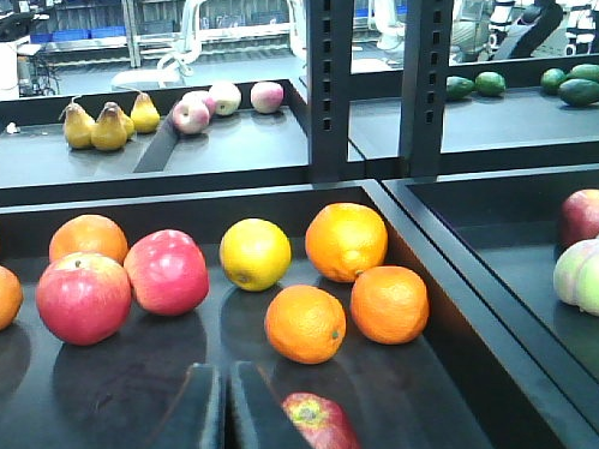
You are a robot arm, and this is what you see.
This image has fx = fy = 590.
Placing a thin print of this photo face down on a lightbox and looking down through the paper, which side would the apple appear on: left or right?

right

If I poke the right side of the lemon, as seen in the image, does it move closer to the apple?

yes

